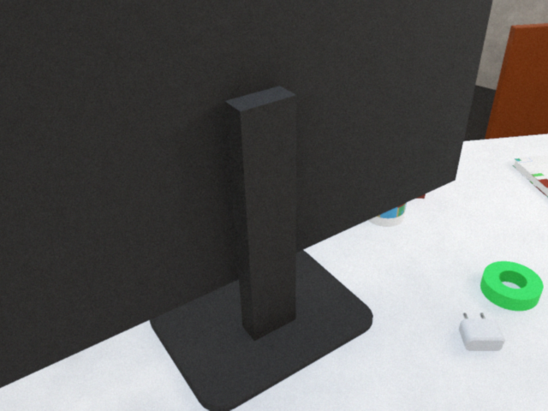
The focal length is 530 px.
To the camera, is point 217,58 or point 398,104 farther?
point 398,104

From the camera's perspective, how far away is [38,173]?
1.239 feet

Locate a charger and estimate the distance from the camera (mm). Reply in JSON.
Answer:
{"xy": [481, 334], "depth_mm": 558}

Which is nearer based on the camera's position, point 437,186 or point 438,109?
point 438,109

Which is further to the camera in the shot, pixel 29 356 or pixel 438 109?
pixel 438 109

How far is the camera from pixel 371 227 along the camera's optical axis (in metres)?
0.751

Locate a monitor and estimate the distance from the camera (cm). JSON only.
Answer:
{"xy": [167, 175], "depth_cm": 44.0}

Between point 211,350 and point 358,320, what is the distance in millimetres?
167

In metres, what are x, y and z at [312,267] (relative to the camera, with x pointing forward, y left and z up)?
(0.668, -0.049, -0.079)

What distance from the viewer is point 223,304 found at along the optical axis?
0.618 meters

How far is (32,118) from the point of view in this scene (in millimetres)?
357

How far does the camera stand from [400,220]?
75.2 centimetres

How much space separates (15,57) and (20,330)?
0.222 meters

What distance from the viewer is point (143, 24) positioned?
1.212 ft

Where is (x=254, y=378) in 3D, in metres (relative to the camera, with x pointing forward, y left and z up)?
(0.533, 0.019, -0.174)

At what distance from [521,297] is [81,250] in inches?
18.87

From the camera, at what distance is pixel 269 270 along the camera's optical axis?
530 mm

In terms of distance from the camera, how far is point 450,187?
2.732 feet

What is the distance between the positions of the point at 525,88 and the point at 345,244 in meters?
2.314
